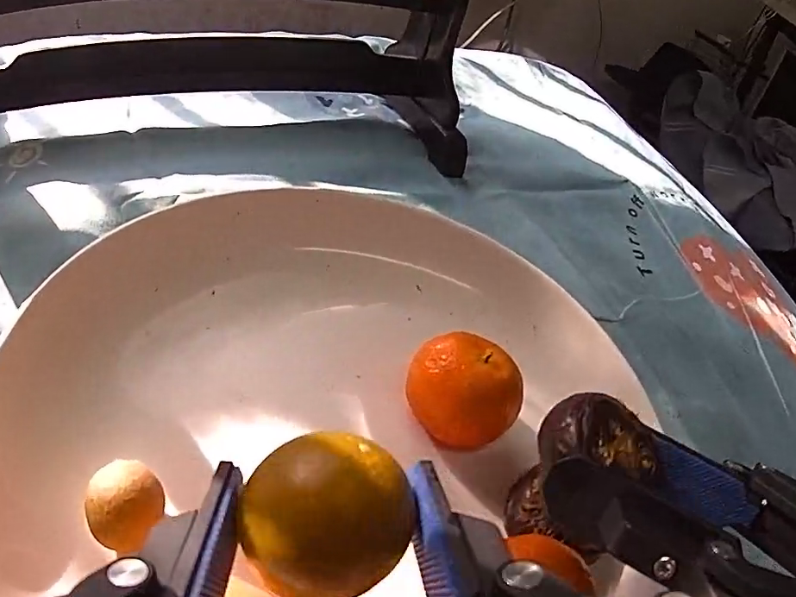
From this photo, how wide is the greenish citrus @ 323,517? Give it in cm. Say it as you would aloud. four centimetres
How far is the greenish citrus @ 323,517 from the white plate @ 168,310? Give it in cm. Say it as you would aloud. fourteen centimetres
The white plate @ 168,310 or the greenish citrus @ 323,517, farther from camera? the white plate
